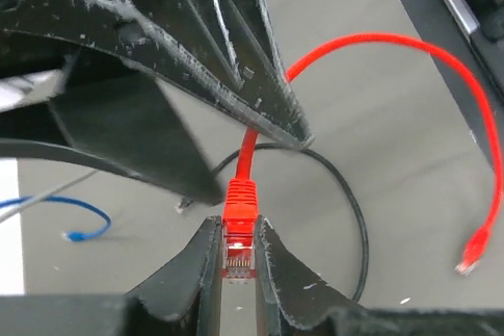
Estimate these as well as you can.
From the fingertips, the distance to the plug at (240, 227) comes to 0.4 cm.
